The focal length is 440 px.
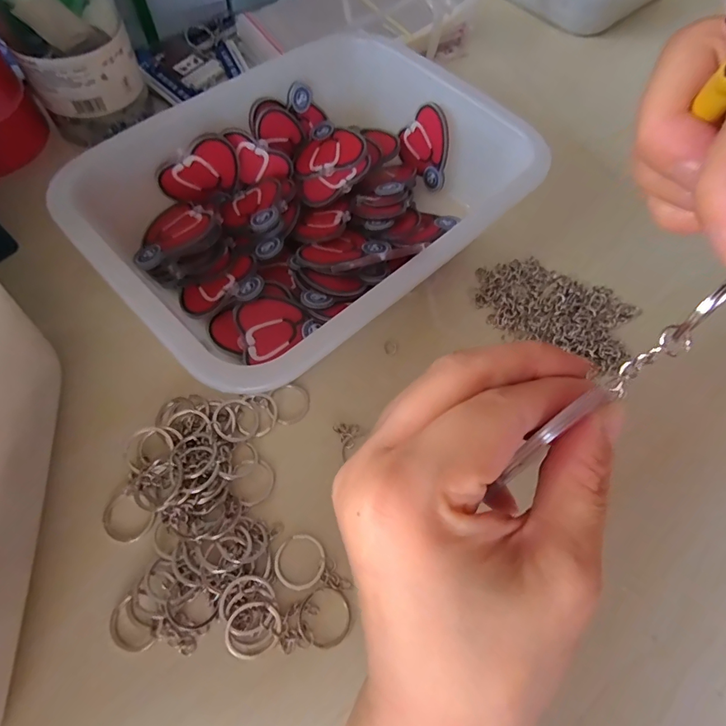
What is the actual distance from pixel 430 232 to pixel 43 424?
0.802 feet

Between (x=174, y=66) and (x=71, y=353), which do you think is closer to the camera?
(x=71, y=353)

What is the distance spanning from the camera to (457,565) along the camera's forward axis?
0.330 feet

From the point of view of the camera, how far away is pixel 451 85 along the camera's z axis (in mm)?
292

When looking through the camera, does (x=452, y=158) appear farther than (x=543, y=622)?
Yes

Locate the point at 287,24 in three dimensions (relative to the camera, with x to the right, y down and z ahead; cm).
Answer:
(-6.5, -29.4, 38.6)

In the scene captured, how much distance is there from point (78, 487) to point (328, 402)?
135 mm

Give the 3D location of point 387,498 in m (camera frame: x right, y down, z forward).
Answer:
(0.006, 0.031, 0.102)

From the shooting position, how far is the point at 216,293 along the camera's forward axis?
0.262 m

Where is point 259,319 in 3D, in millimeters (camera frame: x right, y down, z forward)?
(-60, -25, 257)

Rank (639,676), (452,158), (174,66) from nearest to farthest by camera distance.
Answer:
(639,676)
(452,158)
(174,66)

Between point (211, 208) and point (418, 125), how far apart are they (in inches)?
6.11

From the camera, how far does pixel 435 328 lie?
275 mm

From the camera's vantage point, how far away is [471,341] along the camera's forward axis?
0.901ft

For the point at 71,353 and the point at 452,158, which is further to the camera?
the point at 452,158

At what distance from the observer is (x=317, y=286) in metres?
0.257

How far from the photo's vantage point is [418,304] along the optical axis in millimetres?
281

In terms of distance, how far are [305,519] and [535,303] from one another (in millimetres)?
196

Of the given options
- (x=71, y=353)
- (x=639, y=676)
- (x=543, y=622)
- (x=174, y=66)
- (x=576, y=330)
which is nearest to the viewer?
(x=543, y=622)

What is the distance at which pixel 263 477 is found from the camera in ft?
0.772

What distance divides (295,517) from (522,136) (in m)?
0.262

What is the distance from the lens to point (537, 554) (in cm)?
11.1
